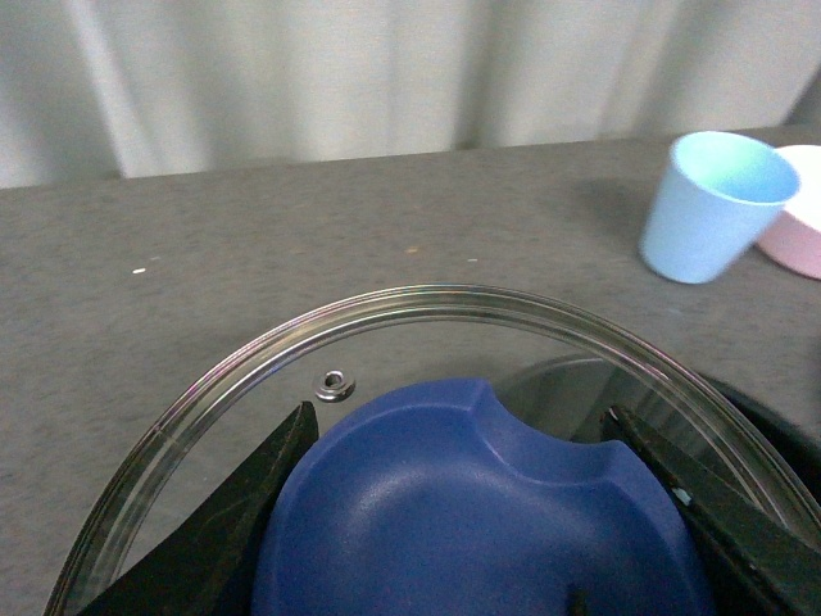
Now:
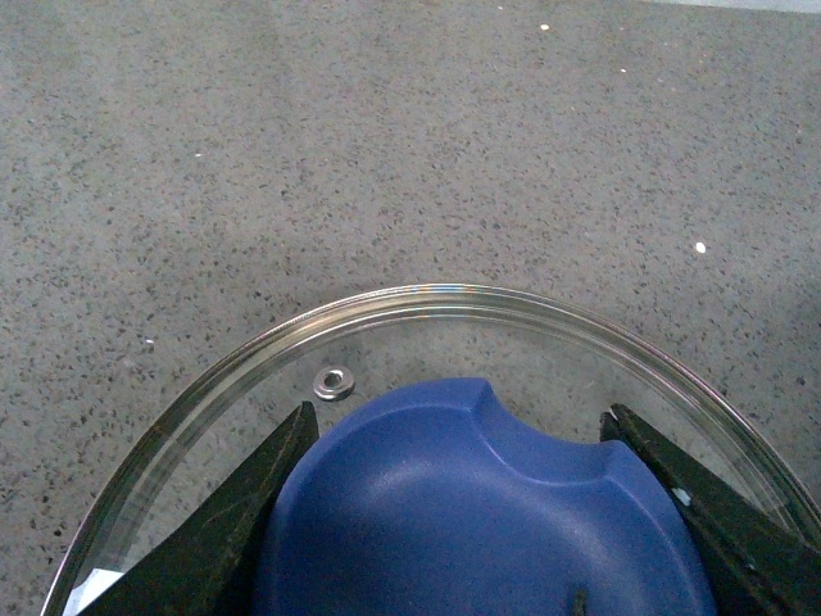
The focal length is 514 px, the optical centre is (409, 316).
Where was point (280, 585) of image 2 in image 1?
on the gripper
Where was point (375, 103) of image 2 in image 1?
[43, 317]
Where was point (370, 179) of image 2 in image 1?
[28, 399]
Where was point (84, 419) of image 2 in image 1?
out of view
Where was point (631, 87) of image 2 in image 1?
[264, 254]
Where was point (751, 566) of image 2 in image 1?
on the gripper
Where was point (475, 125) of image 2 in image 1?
[127, 322]
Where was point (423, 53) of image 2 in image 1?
[95, 253]
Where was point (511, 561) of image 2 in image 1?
moved
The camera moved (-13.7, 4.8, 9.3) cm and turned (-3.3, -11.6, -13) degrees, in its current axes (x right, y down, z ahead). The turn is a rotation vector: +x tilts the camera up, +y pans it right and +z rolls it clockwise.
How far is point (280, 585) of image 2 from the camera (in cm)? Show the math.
Same point in image 1: it moves with the camera, so can't triangulate
Depth by eye ≈ 6.9 cm
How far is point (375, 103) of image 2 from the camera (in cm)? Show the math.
Same point in image 1: (43, 317)
Lens distortion: small
With the camera's turn undone = (43, 317) rotated by (3.3, 11.6, 13) degrees = (191, 226)
Disparity in x = 191 - 375 = -184 px
Pixels from centre = 191 - 409 = -218 px
Depth = (focal length × move right - pixels from centre × move ahead) / disparity = (514 × (-13.7) - (-218) × 9.3) / (-184) = (-7041.8 - (-2027.4)) / (-184) = -5014.4 / (-184) = 27.3 cm
